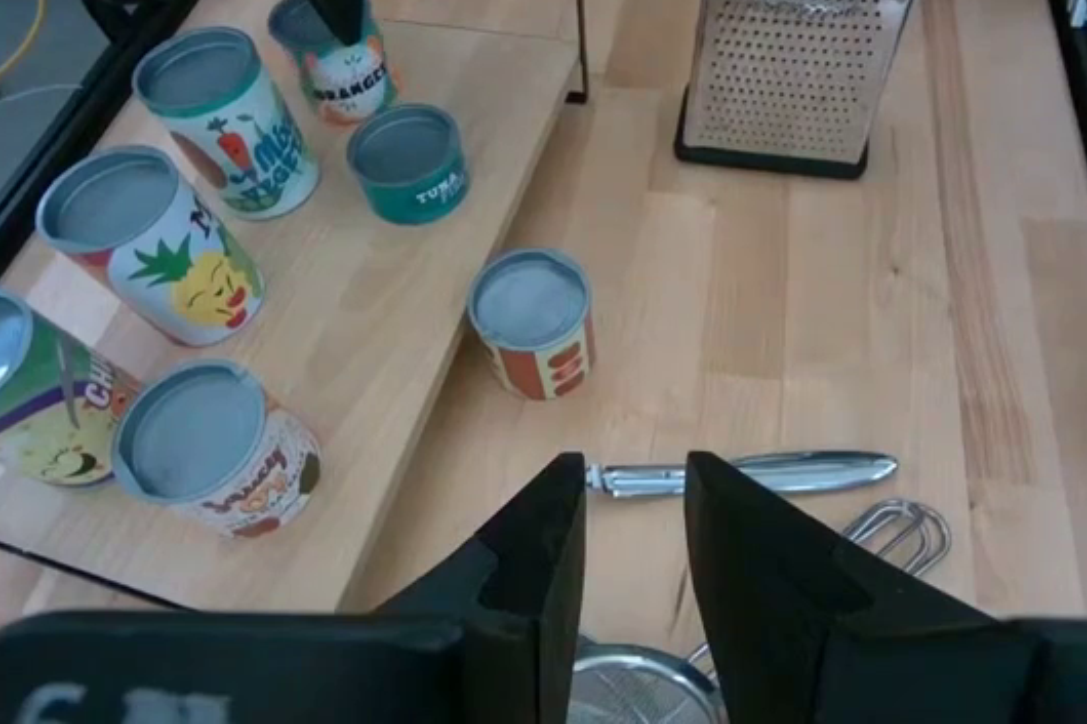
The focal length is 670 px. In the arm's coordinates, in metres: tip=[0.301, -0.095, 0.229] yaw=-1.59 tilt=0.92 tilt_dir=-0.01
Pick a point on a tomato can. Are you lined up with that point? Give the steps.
Tomato can: at (530, 296)
Where the gripper would land, going straight down: (604, 663)
Offset right in the image ≈ -0.034 m
Offset up in the image ≈ 0.177 m
Image right, in the arm's axes = (cos(yaw), sin(yaw)) = (cos(-1.59), sin(-1.59)) = (-0.019, -1.000)
Image up, in the arm's axes = (-sin(yaw), cos(yaw)) = (1.000, -0.019)
Move = offset right × image right + offset up × image up = -0.034 × (-0.019, -1.000) + 0.177 × (1.000, -0.019) = (0.178, 0.031) m
New position = tip + move = (0.301, -0.095) + (0.178, 0.031) = (0.479, -0.064) m
Length of the move = √(0.178² + 0.031²) = 0.181 m
Lined up (within 0.02 m)? 0.181 ≥ 0.02, so no
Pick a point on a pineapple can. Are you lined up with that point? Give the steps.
Pineapple can: at (124, 218)
Where the gripper would land, going straight down: (604, 663)
Offset right in the image ≈ -0.216 m
Offset up in the image ≈ 0.177 m
Image right, in the arm's axes = (cos(yaw), sin(yaw)) = (cos(-1.59), sin(-1.59)) = (-0.019, -1.000)
Image up, in the arm's axes = (-sin(yaw), cos(yaw)) = (1.000, -0.019)
Move = offset right × image right + offset up × image up = -0.216 × (-0.019, -1.000) + 0.177 × (1.000, -0.019) = (0.181, 0.213) m
New position = tip + move = (0.301, -0.095) + (0.181, 0.213) = (0.482, 0.118) m
Length of the move = √(0.181² + 0.213²) = 0.280 m
Lined up (within 0.02 m)? 0.280 ≥ 0.02, so no
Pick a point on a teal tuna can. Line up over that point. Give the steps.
Teal tuna can: at (403, 150)
Where the gripper would land, going straight down: (604, 663)
Offset right in the image ≈ -0.108 m
Offset up in the image ≈ 0.265 m
Image right, in the arm's axes = (cos(yaw), sin(yaw)) = (cos(-1.59), sin(-1.59)) = (-0.019, -1.000)
Image up, in the arm's axes = (-sin(yaw), cos(yaw)) = (1.000, -0.019)
Move = offset right × image right + offset up × image up = -0.108 × (-0.019, -1.000) + 0.265 × (1.000, -0.019) = (0.267, 0.103) m
New position = tip + move = (0.301, -0.095) + (0.267, 0.103) = (0.568, 0.008) m
Length of the move = √(0.267² + 0.103²) = 0.286 m
Lined up already (within 0.02 m)? 0.286 ≥ 0.02, so no
